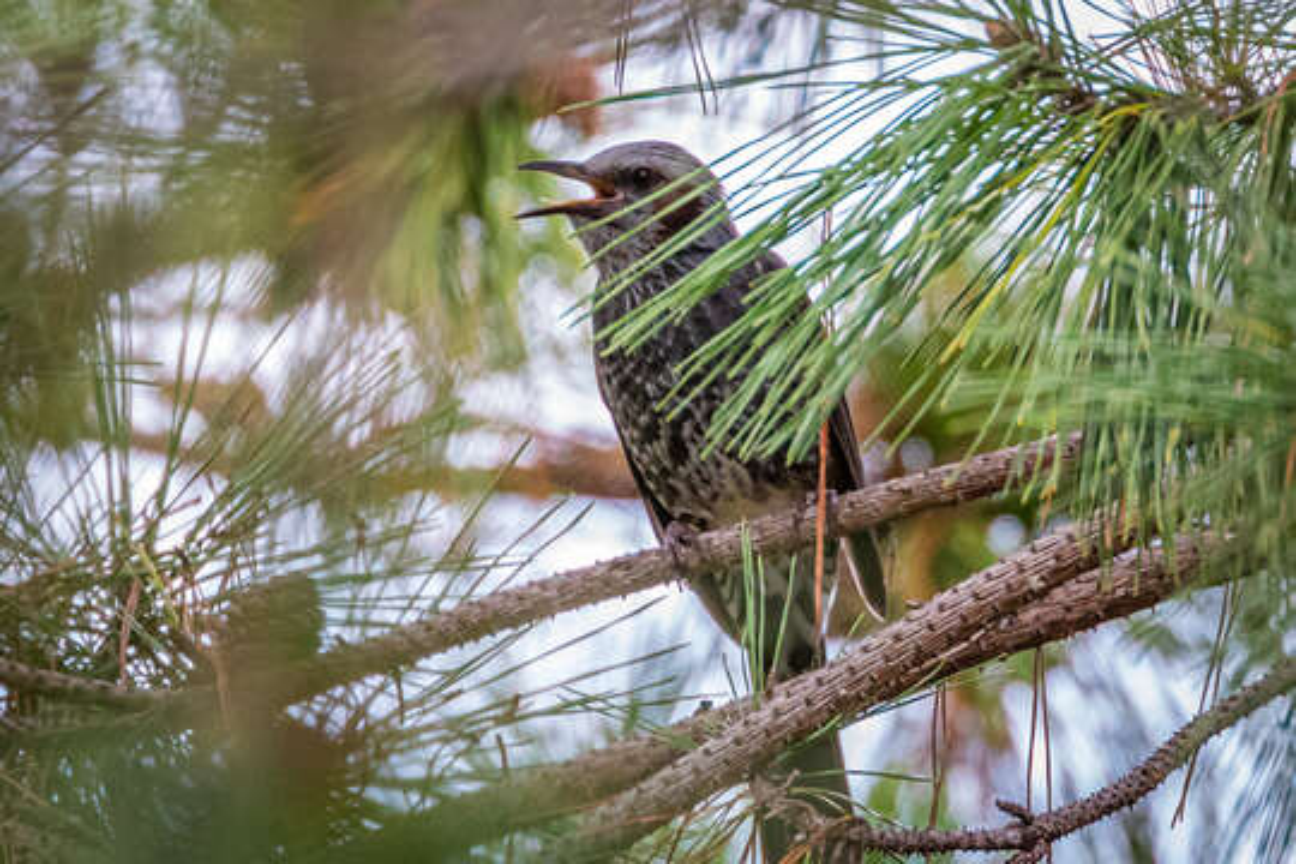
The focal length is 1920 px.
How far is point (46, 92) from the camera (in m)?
0.589
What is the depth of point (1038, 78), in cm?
51.0
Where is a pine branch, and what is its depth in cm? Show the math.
Position in the image: (644, 572)
Edges: (176, 709), (1076, 442)
Apparent size = √((1076 − 176)² + (709 − 442)²) = 939 px
Physical size ≈ 31.0 cm
Distance from the camera = focal length × physical size ÷ apparent size = 1920 × 31.0 ÷ 939 = 63.4 cm
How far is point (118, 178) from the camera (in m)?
0.609
